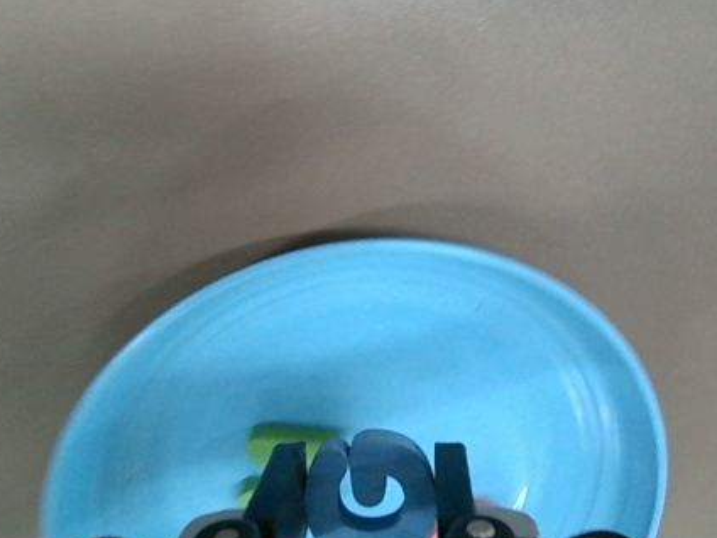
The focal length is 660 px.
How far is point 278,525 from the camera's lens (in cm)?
13.0

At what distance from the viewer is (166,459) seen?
218mm

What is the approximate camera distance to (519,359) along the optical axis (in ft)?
0.718

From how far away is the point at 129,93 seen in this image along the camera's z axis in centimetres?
18.5

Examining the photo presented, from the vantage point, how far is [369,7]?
0.181 meters

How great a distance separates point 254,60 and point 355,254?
0.062 m

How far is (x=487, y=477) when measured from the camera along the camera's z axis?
0.235 meters

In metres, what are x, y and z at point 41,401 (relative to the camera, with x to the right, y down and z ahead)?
(-0.100, 0.042, 0.216)

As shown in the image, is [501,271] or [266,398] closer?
[501,271]

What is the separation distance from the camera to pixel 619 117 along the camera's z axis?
198 millimetres

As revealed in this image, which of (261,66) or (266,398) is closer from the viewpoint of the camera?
(261,66)

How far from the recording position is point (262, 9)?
180 mm

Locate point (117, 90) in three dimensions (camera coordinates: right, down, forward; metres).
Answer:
(-0.067, -0.050, 0.185)

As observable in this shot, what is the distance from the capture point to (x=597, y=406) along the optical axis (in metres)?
0.221

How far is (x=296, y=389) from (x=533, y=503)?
9.8 centimetres

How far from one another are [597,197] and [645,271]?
34 mm

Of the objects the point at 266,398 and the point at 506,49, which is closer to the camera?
the point at 506,49

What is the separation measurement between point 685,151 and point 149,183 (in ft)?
0.550

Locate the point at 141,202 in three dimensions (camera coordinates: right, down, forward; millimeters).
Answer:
(-63, -20, 196)

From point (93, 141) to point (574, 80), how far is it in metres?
0.142

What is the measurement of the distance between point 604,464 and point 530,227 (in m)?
0.091
